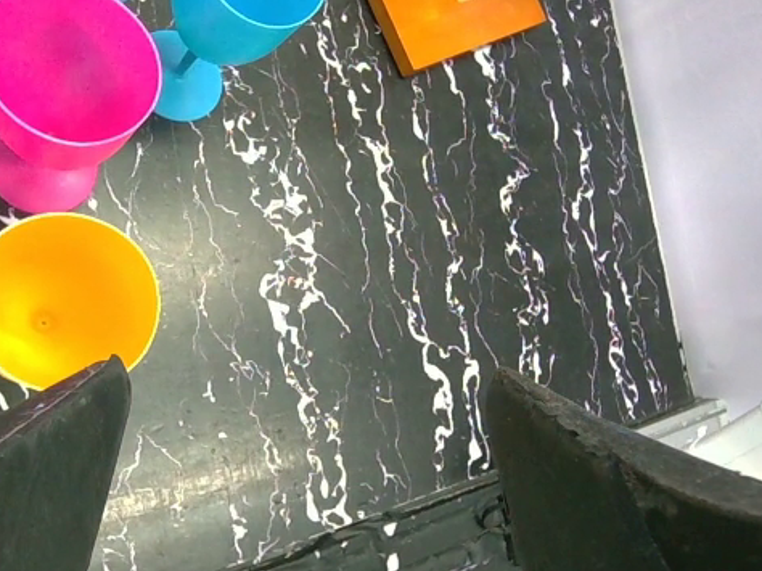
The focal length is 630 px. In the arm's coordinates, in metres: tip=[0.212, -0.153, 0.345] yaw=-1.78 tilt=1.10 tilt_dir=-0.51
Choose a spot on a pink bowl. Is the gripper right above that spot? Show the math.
Pink bowl: pixel (71, 68)
Going straight down, the gripper lands at: (73, 381)
Offset right in the picture ≈ -0.027 m
Offset up in the picture ≈ 0.177 m
Picture right, in the arm's axes = (cos(yaw), sin(yaw)) = (cos(-1.78), sin(-1.78)) = (-0.208, -0.978)
Picture up, in the arm's axes = (-sin(yaw), cos(yaw)) = (0.978, -0.208)
Move = offset right × picture right + offset up × picture up = -0.027 × (-0.208, -0.978) + 0.177 × (0.978, -0.208) = (0.179, -0.010) m
Target = tip + move = (0.212, -0.153) + (0.179, -0.010) = (0.391, -0.163) m
Length of the move = √(0.179² + (-0.010)²) = 0.179 m
Lined up (within 0.02 m)? 0.179 ≥ 0.02, so no
